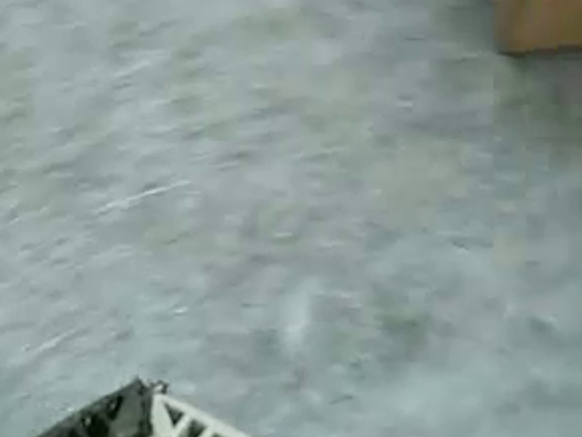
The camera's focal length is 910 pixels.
(1) Next: the spot at (135, 65) or the spot at (170, 341), which is closer to the camera?
Solution: the spot at (170, 341)
(2) Next: the spot at (393, 395) or the spot at (244, 65), which is closer to the camera?
Solution: the spot at (393, 395)
(3) Length of the straight line joining the spot at (472, 143) and the spot at (170, 341)? Roughly is fine. Spell it out.
Solution: eight centimetres
(4) In this picture, how far from the camera is the spot at (152, 143)? Roughly is fine. Spell it out.
Solution: twenty-one centimetres
(5) From the viewpoint of this shot, is the spot at (77, 262) under 30 centimetres away? Return a boolean.
Solution: true
(6) For this image, determine the depth of the spot at (472, 143). Roughly is fine. Spell it out.
Solution: twenty centimetres
